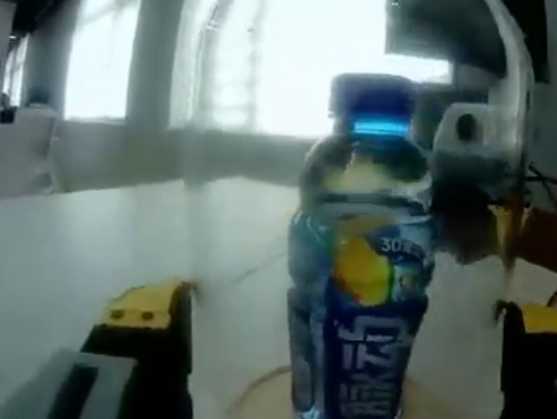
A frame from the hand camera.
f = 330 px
<question>Relative to the camera, is the Mizone bottle seen at (361, 259) farther off than the surface at (486, 355)? Answer in JSON.</question>
<answer>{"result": false}</answer>
<question>Depth reading at the surface at (397, 369)? Answer in mm. Answer in JSON.</question>
<answer>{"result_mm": 141}</answer>
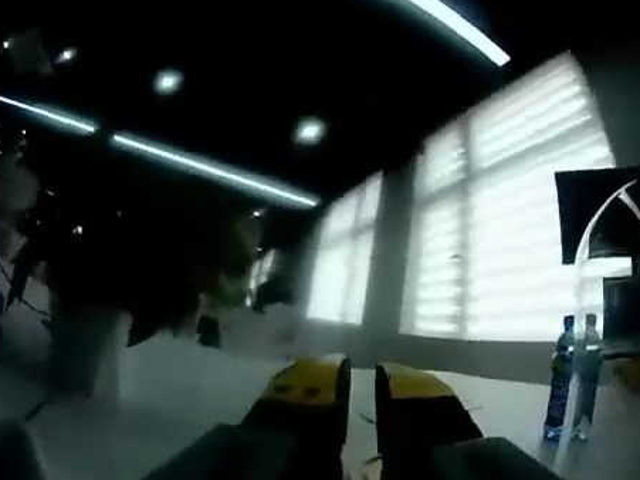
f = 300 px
<question>Relative to the camera, is the surface at (222, 401) farther off than the surface at (534, 456)? Answer in JSON.</question>
<answer>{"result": true}</answer>
<question>Depth reading at the pale tabletop seen at (182, 399)? Answer in mm. Answer in JSON.</question>
<answer>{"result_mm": 391}</answer>
